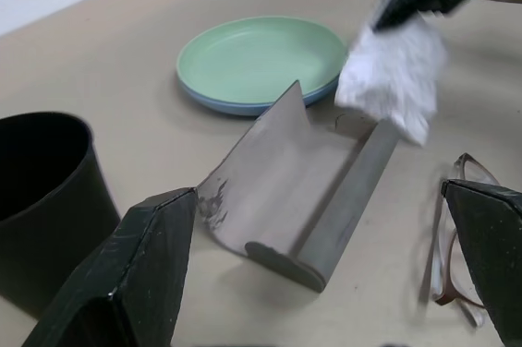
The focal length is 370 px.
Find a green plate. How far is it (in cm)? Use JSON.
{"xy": [237, 66], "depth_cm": 43.6}
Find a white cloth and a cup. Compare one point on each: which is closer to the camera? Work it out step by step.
White cloth: at (409, 48), depth ≈ 33.0 cm
Cup: at (53, 213), depth ≈ 14.2 cm
Depths: 14.2 < 33.0
Closer: cup
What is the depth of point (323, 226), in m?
0.238
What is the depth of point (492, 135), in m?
0.340
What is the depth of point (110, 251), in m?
0.065
